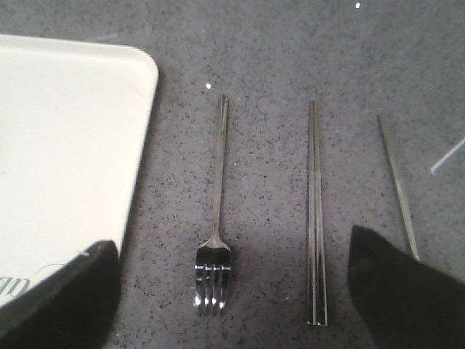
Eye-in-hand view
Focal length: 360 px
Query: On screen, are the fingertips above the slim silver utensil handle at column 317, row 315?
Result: Yep.
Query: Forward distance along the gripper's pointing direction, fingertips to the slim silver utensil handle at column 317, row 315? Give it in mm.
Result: 95
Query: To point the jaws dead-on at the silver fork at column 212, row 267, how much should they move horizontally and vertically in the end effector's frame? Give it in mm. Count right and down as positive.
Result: -16, 81
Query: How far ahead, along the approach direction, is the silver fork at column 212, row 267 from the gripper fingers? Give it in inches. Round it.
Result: 4
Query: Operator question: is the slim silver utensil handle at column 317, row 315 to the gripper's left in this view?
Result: Nope.
